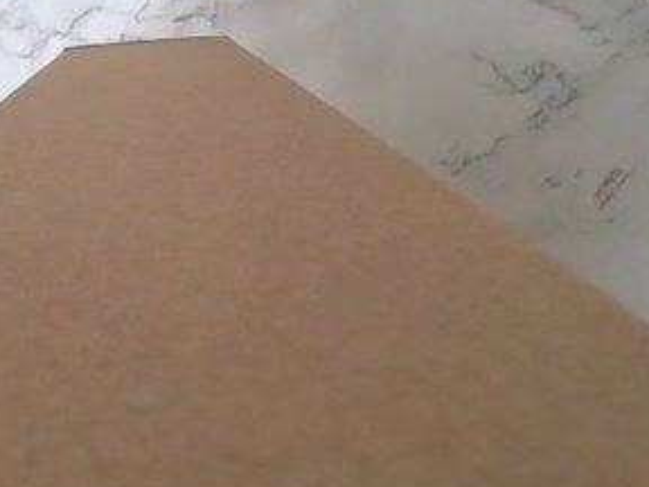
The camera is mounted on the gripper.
1. does the point at (600, 21) sit further than 6 inches away from the lens
(a) Yes
(b) No
(a)
2. How far do you reckon the point at (591, 50) is from the point at (618, 14) in inches?
0.4 inches
3. What depth would a depth sensor at the camera report for the point at (575, 222)?
(a) 44.4 inches
(b) 21.2 inches
(c) 10.1 inches
(c)
4. distance from camera to the point at (618, 14)?
(a) 1.8 inches
(b) 9.5 inches
(c) 3.1 inches
(d) 5.4 inches
(b)
5. How much is the distance from the point at (609, 170) to the point at (609, 138) in inches?
0.3 inches
6. Please report the distance between the lens and the point at (591, 50).
(a) 19.0 inches
(b) 9.7 inches
(b)
7. camera distance: the point at (237, 28) less than the point at (609, 138)?
(a) Yes
(b) No
(b)
8. What's the z-distance of the point at (609, 170) from the camera?
(a) 9.7 inches
(b) 3.1 inches
(c) 5.5 inches
(a)
